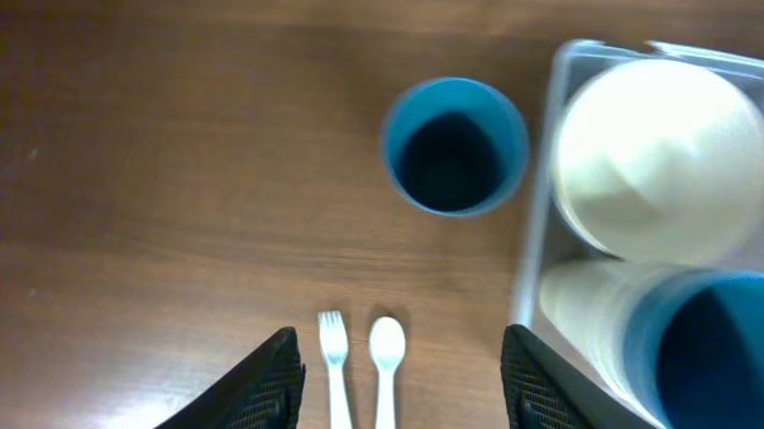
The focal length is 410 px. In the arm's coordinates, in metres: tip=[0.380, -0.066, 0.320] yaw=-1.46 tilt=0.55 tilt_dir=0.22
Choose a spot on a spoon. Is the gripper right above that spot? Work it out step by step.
Spoon: at (386, 339)
Spot straight below the gripper: (426, 262)
Error right in the picture ≈ -0.041 m
Error up in the picture ≈ -0.078 m
Picture right, in the arm's axes = (cos(yaw), sin(yaw)) = (cos(-1.46), sin(-1.46)) = (0.111, -0.994)
Picture up, in the arm's axes = (-sin(yaw), cos(yaw)) = (0.994, 0.111)
Move = error right × picture right + error up × picture up = -0.041 × (0.111, -0.994) + (-0.078) × (0.994, 0.111) = (-0.082, 0.032) m
New position = tip + move = (0.380, -0.066) + (-0.082, 0.032) = (0.298, -0.034) m
Distance to move = √((-0.082)² + 0.032²) = 0.088 m
Lined up (within 0.02 m)? 0.088 ≥ 0.02, so no
